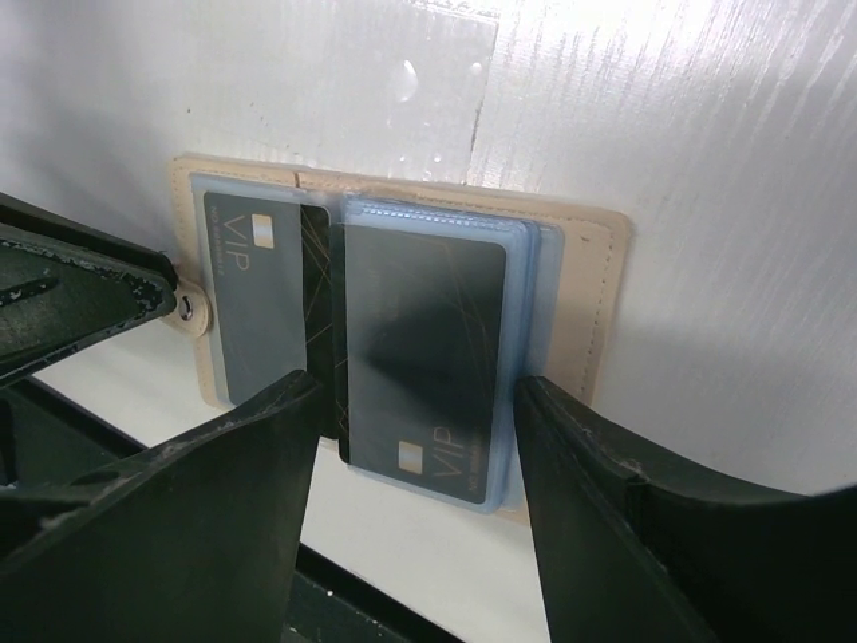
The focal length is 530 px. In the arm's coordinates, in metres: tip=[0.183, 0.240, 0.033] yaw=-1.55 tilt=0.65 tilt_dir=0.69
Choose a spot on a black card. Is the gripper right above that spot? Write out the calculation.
Black card: pixel (423, 294)
Where the gripper would land: (430, 370)
Gap right in the image: about -0.003 m
Gap up in the image: about 0.024 m
Image right, in the arm's axes = (cos(yaw), sin(yaw)) = (cos(-1.55), sin(-1.55)) = (0.021, -1.000)
Image up, in the arm's axes = (-sin(yaw), cos(yaw)) = (1.000, 0.021)
Move = gap right * image right + gap up * image up = -0.003 * (0.021, -1.000) + 0.024 * (1.000, 0.021) = (0.024, 0.004) m
Target = tip + move = (0.183, 0.240) + (0.024, 0.004) = (0.207, 0.244) m
Distance to move = sqrt(0.024^2 + 0.004^2) = 0.024 m
Lined up (within 0.02 m)? 0.024 >= 0.02, so no
